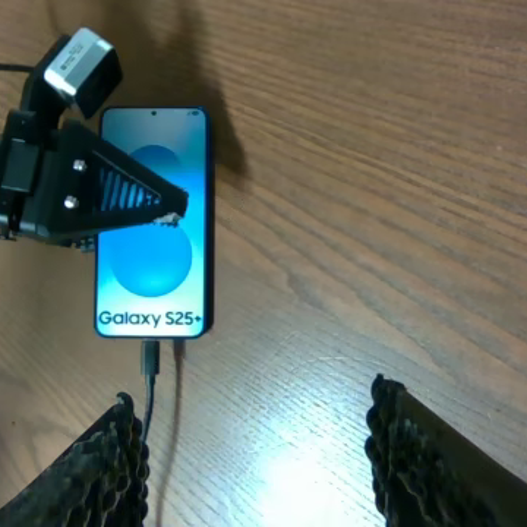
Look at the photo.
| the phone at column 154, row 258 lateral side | Left. |
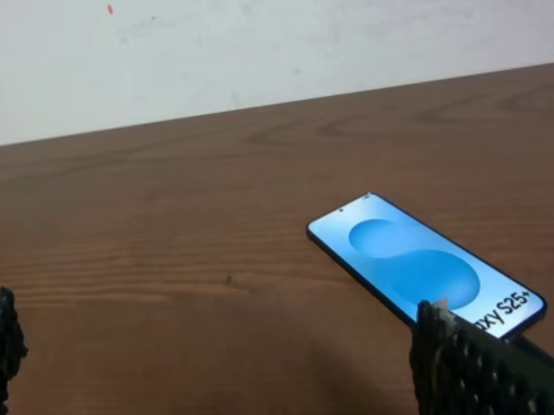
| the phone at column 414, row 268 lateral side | Right. |
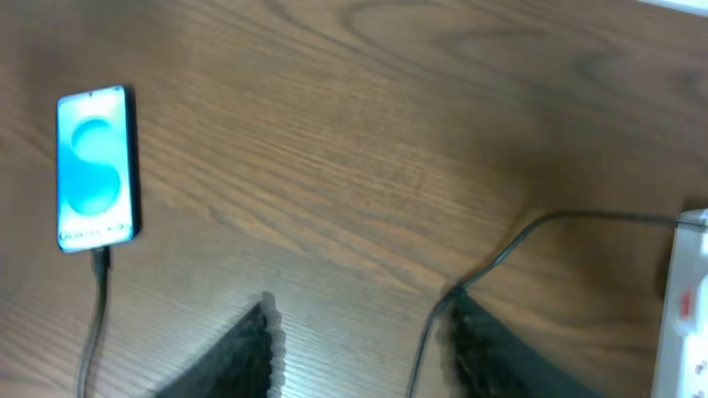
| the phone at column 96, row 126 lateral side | Left. |
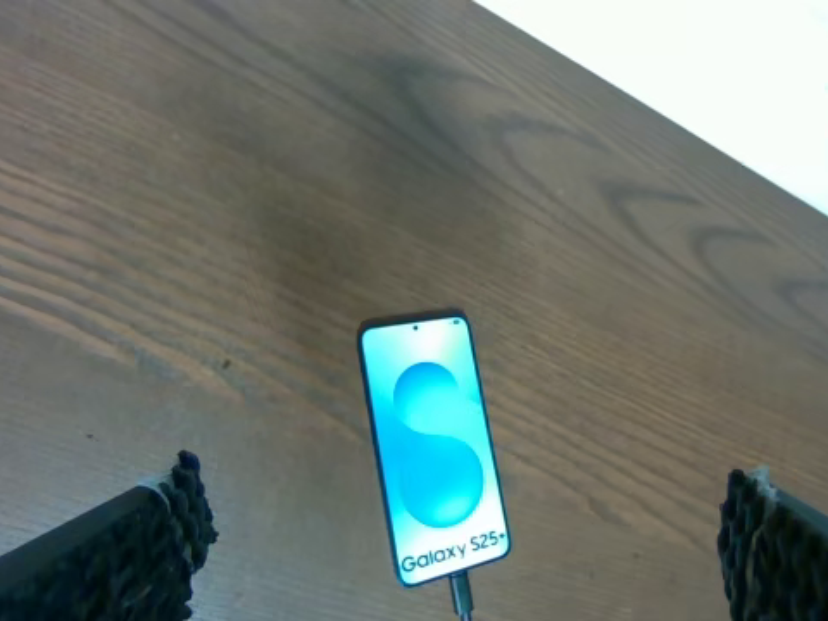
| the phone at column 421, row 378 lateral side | Left. |
